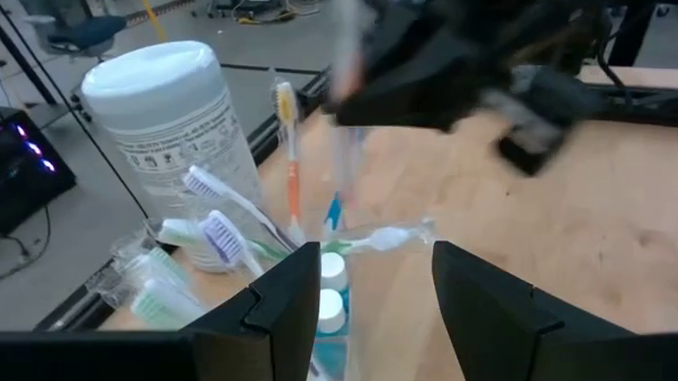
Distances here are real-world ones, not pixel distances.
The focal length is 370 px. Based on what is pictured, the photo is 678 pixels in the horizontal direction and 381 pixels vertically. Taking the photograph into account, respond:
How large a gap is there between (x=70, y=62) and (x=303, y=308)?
13.497ft

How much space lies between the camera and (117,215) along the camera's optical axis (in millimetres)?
1873

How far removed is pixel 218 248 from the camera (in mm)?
201

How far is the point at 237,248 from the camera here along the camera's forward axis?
20.3 cm

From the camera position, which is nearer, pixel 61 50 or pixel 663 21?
pixel 663 21

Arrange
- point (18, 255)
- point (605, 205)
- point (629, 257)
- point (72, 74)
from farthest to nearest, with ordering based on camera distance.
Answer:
point (72, 74) → point (18, 255) → point (605, 205) → point (629, 257)

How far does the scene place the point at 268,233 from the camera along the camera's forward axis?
0.934ft

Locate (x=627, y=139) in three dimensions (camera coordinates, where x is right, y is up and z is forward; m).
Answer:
(0.370, 0.065, 0.459)

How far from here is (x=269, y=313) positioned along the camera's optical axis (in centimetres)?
6.5

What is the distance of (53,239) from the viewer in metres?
1.795

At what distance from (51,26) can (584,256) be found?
3711mm

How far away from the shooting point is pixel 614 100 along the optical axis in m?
0.495

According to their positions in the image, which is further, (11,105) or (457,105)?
(11,105)

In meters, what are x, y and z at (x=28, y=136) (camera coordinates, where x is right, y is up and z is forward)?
(-1.660, 0.289, 1.937)

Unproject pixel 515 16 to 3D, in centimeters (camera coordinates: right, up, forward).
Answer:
(9.5, 9.4, 19.4)

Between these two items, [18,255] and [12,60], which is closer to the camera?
[18,255]

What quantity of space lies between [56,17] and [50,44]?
22.9 centimetres

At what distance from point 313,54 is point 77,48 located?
187.9cm

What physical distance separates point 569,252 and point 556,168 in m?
0.133

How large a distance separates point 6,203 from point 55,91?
1.488 m

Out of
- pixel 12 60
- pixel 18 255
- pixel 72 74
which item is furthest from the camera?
pixel 72 74

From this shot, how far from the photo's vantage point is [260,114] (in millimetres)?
2471

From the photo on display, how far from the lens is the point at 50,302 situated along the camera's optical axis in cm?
149.2
